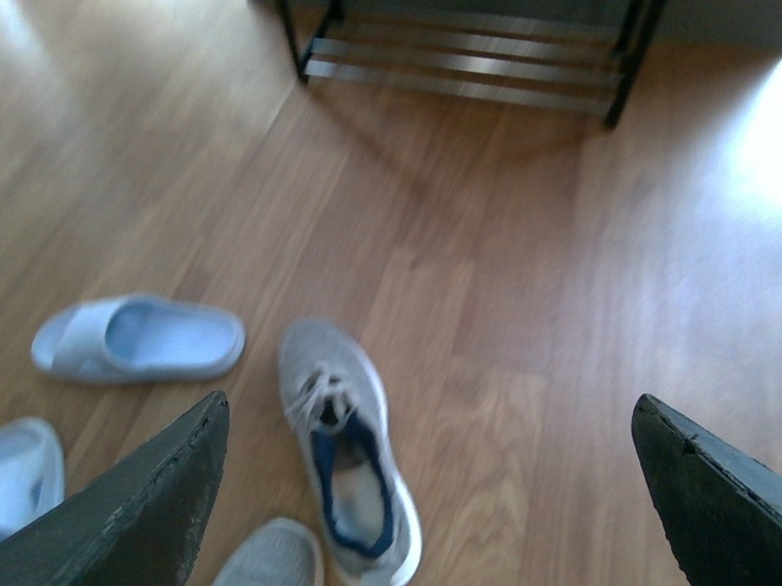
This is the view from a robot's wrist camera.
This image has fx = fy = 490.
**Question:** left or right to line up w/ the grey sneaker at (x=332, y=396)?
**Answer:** Pretty sure it's left.

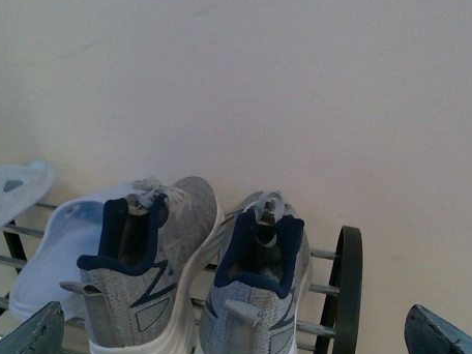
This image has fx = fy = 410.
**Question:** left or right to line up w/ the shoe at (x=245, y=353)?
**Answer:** Pretty sure it's right.

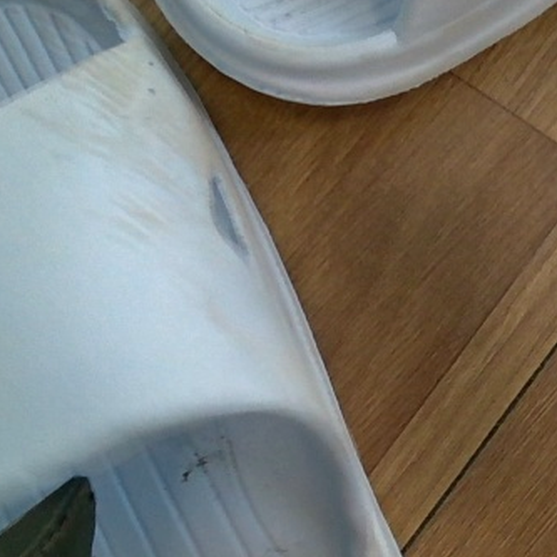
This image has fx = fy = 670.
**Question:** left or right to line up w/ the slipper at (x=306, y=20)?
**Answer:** Pretty sure it's left.

